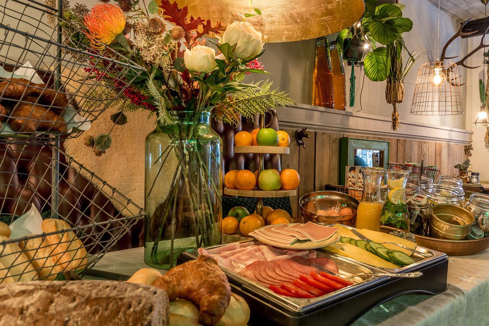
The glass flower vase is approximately 0.20m in width.
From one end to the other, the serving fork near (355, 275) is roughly 0.25m.
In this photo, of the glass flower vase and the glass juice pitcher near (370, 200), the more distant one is the glass juice pitcher.
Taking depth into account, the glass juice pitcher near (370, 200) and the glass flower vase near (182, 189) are 0.65m apart.
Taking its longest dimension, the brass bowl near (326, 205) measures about 0.23m.
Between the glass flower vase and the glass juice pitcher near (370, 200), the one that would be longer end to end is the glass flower vase.
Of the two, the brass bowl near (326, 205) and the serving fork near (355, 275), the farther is the brass bowl.
